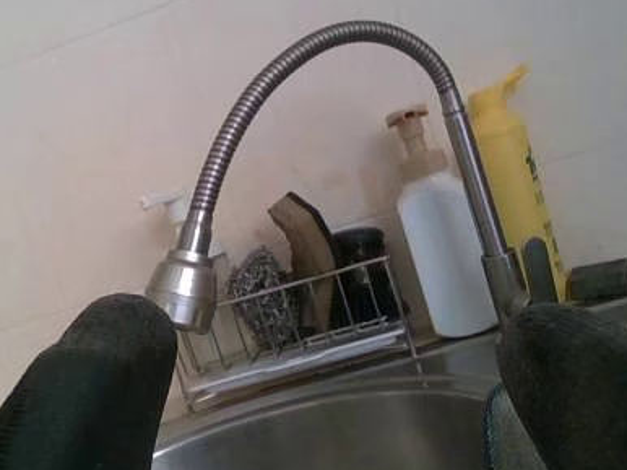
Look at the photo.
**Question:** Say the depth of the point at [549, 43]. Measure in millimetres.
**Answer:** 560 millimetres

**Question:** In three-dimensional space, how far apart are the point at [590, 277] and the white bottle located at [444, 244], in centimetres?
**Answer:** 12.7 centimetres

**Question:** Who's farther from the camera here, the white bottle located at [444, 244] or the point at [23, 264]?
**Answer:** the point at [23, 264]

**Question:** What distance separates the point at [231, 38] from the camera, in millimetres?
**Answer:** 593 millimetres

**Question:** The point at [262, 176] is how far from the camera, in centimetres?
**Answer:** 59.9 centimetres

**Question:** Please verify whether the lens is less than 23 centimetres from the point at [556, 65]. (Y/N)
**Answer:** N

